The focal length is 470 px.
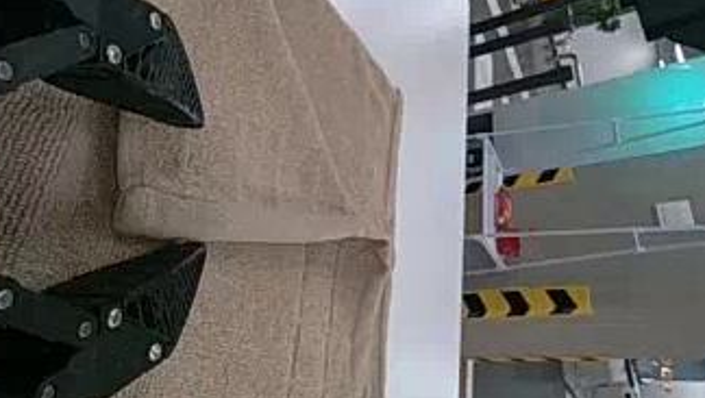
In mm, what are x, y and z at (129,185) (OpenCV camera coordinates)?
(-83, -5, 178)

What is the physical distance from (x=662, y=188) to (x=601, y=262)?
0.43 metres

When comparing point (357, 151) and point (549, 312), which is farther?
point (549, 312)

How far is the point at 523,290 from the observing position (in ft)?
6.73

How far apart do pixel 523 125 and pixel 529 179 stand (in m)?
0.37

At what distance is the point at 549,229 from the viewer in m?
2.14

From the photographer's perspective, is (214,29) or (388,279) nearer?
(214,29)

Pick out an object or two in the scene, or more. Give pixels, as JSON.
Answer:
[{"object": "towel", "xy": [262, 131]}]

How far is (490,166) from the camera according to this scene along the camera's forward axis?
214.4cm

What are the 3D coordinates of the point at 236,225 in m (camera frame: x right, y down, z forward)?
(-0.052, 0.012, 0.216)

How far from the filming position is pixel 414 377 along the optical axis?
389 millimetres

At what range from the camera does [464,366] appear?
287.5 centimetres

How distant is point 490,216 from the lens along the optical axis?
6.530 feet

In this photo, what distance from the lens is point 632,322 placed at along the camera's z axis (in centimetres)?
199.6

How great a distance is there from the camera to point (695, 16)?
165.4cm

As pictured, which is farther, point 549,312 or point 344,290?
point 549,312

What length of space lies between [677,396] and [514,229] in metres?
12.01

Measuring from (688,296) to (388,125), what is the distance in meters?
1.86
